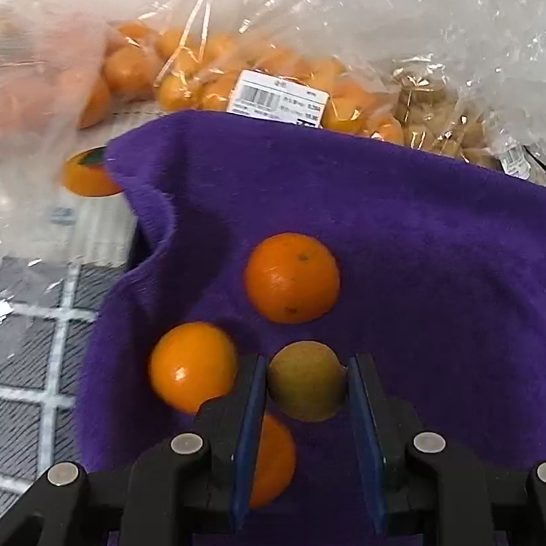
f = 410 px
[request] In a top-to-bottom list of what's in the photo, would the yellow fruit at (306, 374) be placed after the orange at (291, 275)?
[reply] Yes.
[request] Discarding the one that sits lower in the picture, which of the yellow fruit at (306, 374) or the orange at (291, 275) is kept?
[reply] The orange.
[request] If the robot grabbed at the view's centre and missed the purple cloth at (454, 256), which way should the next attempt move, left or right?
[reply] Right.
